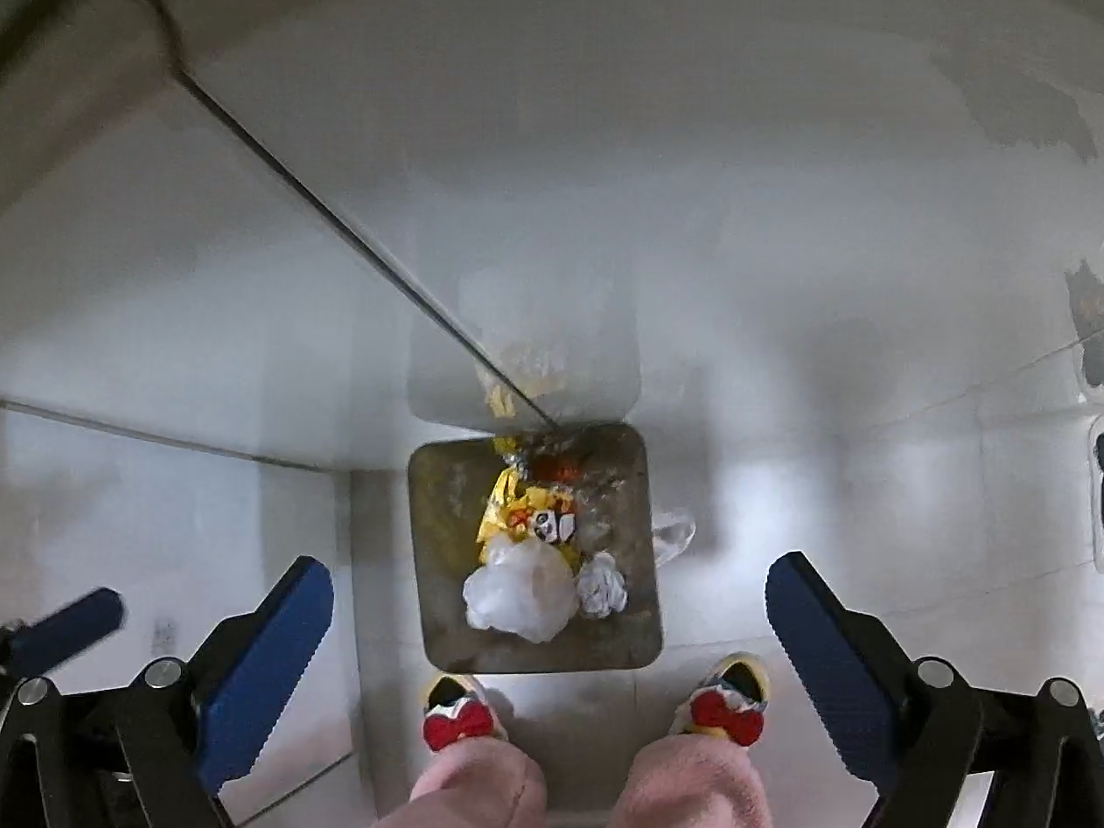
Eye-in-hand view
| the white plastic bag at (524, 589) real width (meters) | 0.102 |
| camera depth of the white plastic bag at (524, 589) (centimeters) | 46.8 |
